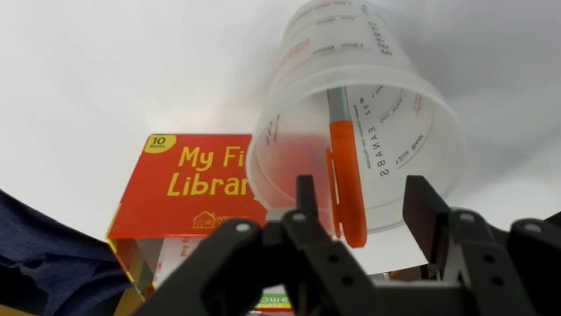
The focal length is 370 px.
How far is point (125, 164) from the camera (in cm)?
31.8
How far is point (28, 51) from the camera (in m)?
0.245
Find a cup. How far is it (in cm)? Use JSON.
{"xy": [344, 68], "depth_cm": 14.4}
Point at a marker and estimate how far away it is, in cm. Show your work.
Position in the image: (347, 172)
Opposite edges: (331, 170), (358, 166)
Size in pixels = sqrt((358 - 331)^2 + (170 - 166)^2) = 27 px
Actual size ≈ 1.3 cm
Distance = focal length * actual size / size in pixels = 370 * 1.3 / 27 = 17.8 cm
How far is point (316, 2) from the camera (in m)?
0.215
